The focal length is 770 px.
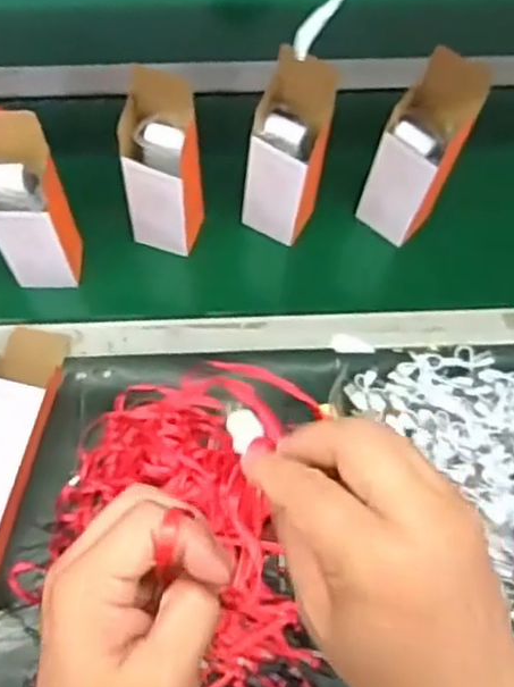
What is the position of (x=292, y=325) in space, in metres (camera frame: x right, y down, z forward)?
(0.038, -0.021, 0.831)

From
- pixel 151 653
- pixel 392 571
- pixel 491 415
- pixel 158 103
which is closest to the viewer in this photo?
pixel 392 571

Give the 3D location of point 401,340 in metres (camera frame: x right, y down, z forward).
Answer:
(0.153, -0.005, 0.829)

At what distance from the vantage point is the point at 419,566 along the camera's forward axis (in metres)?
0.295

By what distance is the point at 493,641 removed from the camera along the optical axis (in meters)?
0.314

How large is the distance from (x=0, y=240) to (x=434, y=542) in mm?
580

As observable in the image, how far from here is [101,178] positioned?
0.956 meters

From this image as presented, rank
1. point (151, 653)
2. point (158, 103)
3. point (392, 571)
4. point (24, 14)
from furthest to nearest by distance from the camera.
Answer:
point (24, 14) → point (158, 103) → point (151, 653) → point (392, 571)

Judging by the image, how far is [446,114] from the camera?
2.338ft

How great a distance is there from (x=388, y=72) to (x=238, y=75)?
0.301 m

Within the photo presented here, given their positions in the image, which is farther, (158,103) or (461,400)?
(461,400)

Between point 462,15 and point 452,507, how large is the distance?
1.095m

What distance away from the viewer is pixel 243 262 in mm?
933

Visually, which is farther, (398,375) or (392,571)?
(398,375)

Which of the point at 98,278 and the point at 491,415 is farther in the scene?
the point at 98,278

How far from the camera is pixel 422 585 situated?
293mm

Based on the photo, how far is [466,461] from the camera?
0.764m

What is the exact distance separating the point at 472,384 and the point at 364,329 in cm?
12.4

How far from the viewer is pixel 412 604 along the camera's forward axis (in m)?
0.292

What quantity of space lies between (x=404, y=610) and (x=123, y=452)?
48.9cm

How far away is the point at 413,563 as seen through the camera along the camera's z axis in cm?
29.4

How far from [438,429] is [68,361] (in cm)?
37.9

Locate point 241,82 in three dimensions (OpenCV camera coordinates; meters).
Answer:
(-0.017, -0.287, 0.821)
